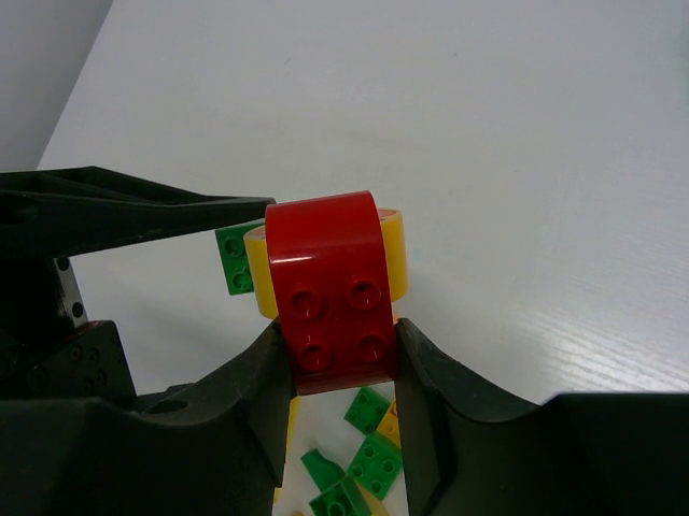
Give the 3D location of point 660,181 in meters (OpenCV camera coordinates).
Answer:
(0.221, -0.057, 0.298)

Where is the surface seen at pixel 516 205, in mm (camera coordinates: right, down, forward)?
(131, -43, 333)

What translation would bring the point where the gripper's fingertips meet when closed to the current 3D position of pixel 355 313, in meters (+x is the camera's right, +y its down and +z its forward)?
(0.004, -0.008, -0.028)

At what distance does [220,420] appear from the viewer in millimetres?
62

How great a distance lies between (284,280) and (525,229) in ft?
0.857

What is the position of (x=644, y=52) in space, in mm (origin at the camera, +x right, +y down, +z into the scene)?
(225, -160, 319)

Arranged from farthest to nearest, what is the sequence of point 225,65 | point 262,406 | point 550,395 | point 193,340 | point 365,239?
point 225,65
point 193,340
point 550,395
point 365,239
point 262,406

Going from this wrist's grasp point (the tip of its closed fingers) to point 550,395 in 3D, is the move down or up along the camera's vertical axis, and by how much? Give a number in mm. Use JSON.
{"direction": "down", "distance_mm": 72}

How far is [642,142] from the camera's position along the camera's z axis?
0.308 m

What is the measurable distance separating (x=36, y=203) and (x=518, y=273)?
0.299 meters

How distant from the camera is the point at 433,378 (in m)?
0.089

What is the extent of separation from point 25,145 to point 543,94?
0.720m

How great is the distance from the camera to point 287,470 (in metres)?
0.360

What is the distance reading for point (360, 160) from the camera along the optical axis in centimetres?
39.5

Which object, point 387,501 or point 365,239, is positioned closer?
point 365,239

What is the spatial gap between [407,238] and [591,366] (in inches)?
6.54

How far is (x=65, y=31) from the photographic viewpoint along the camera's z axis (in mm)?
633

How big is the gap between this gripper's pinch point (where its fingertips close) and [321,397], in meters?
0.234

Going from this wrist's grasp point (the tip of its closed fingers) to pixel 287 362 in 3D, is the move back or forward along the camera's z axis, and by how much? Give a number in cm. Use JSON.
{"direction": "back", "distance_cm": 2.8}

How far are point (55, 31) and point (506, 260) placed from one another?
720 millimetres

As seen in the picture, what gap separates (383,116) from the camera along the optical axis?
0.395 metres

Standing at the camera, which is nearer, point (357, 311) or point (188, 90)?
point (357, 311)

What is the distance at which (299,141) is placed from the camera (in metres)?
0.426

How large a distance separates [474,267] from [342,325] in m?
0.237

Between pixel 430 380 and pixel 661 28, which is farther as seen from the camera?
pixel 661 28

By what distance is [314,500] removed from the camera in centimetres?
30.7

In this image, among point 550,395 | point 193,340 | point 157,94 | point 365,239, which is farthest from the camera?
point 157,94
